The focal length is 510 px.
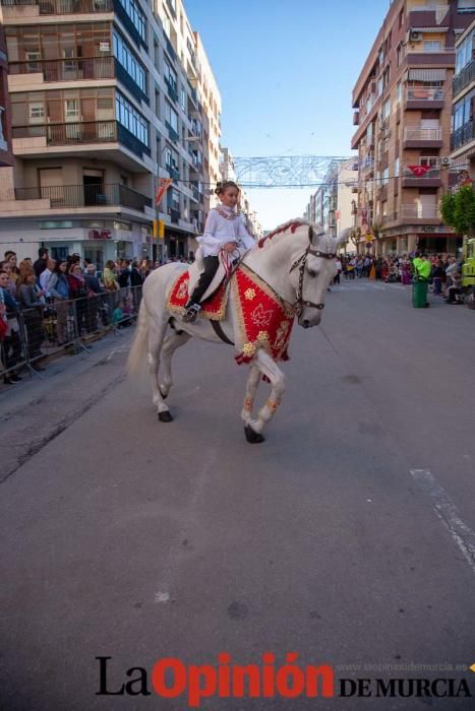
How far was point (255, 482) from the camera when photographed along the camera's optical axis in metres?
4.12

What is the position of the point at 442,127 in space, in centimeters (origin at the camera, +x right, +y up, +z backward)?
(1847, 2053, -4584)

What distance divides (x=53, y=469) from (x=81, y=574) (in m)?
1.75

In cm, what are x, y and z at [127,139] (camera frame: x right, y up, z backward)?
(-653, 1284, -3030)

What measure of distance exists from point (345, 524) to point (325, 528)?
150 millimetres

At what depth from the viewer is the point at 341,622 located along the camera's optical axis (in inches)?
98.7

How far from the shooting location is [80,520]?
11.7 ft

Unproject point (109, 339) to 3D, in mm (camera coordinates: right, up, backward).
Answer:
(-3132, 385, -12461)

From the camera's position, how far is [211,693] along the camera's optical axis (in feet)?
7.07

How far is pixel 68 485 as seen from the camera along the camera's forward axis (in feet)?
13.7

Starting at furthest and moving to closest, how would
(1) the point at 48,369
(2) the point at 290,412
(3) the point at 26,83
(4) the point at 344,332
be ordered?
1. (3) the point at 26,83
2. (4) the point at 344,332
3. (1) the point at 48,369
4. (2) the point at 290,412

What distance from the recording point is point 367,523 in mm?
3457

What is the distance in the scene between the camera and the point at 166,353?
21.0ft

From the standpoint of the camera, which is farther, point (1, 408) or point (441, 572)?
point (1, 408)

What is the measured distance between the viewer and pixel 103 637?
2432 millimetres

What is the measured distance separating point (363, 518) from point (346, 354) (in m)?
6.38

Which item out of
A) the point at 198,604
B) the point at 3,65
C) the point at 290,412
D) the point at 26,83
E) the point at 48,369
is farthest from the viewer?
the point at 26,83

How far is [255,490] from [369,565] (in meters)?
1.20

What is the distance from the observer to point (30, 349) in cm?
848

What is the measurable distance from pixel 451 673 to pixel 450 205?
27.7 metres

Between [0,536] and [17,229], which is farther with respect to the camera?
[17,229]

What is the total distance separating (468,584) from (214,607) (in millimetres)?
1391

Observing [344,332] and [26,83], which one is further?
[26,83]
